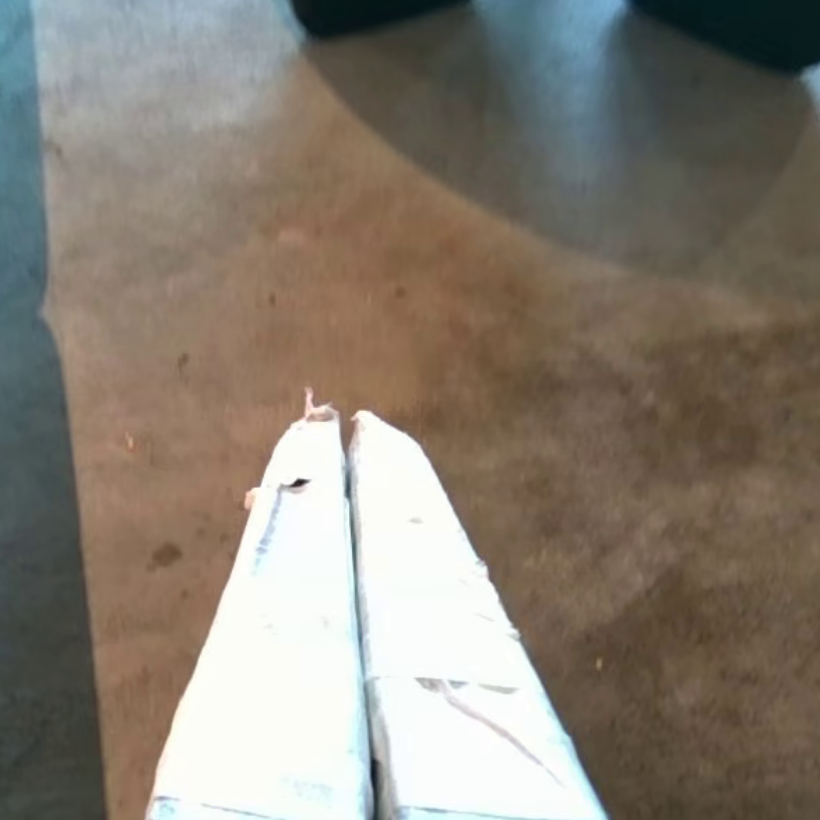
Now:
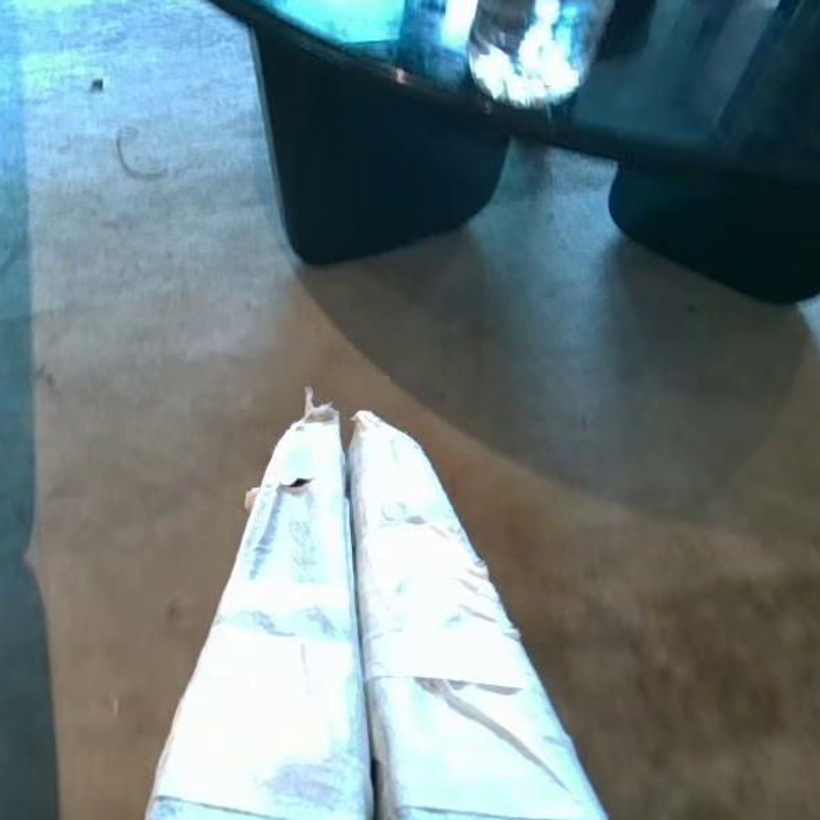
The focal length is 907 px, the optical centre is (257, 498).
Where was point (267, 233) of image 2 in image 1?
[271, 8]
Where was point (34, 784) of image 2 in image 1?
[56, 510]
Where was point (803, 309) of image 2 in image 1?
[807, 77]
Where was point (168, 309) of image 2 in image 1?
[173, 83]
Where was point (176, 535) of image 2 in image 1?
[185, 292]
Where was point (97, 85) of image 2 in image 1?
out of view
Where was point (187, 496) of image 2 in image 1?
[195, 257]
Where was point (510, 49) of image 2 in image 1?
out of view
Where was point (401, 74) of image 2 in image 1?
out of view
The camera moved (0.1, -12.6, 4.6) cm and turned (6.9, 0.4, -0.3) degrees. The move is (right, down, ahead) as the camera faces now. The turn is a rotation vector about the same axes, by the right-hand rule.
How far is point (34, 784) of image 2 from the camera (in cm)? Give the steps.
In image 1: (56, 510)
Lens distortion: small
Without the rotation = (56, 510) rotated by (-6.9, -0.4, 0.3) degrees = (47, 619)
Disparity in y = 619 - 784 = -165 px
Pixels from centre = 619 - 498 = 121 px
Depth = (focal length * move down - pixels from centre * move ahead) / disparity = (907 * (-12.6) - 121 * 4.6) / (-165) = (-11428.2 - 556.6) / (-165) = -11984.8 / (-165) = 72.6 cm
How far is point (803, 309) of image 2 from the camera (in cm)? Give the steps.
In image 1: (807, 77)
Lens distortion: too large to triangulate
Depth by eye ≈ 96.1 cm
